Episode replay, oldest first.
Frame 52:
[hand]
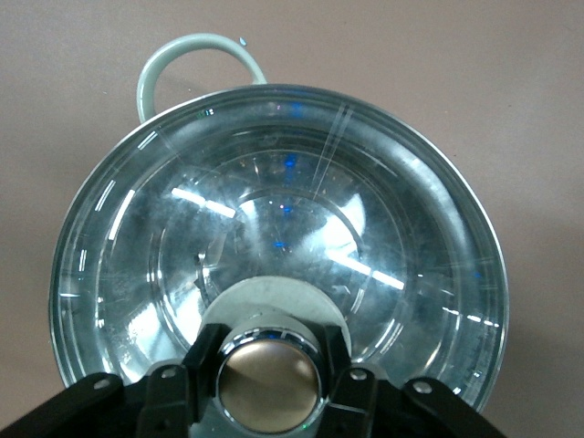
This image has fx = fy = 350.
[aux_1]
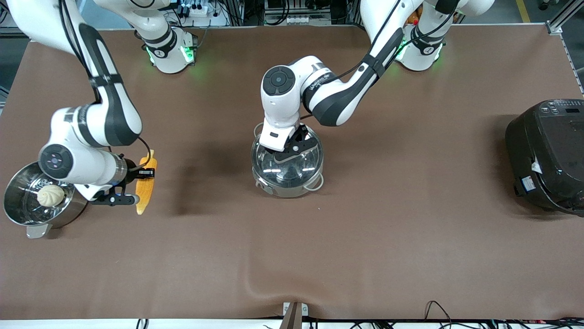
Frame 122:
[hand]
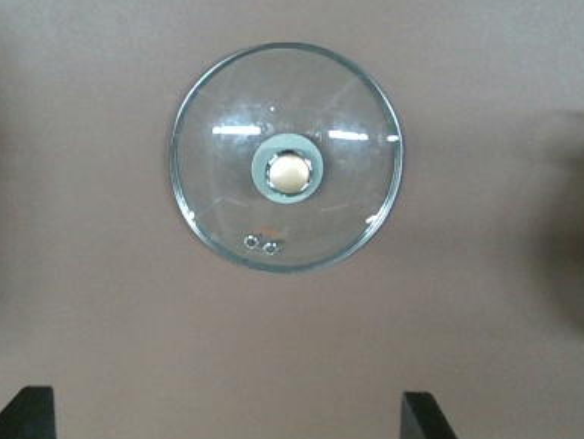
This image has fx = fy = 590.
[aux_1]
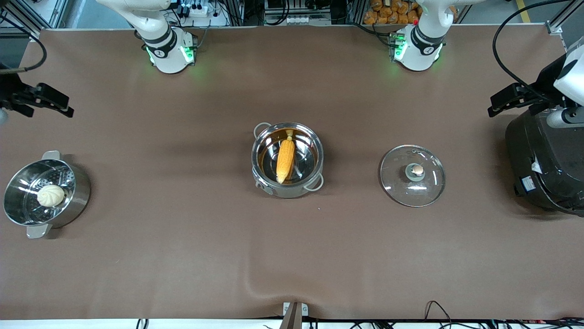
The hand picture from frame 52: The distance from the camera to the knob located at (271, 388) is 12.7 cm.
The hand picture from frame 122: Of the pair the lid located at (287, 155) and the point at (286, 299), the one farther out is the point at (286, 299).
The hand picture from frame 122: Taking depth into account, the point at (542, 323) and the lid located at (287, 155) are 35.9 cm apart.
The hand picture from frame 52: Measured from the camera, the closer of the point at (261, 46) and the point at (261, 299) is the point at (261, 299).
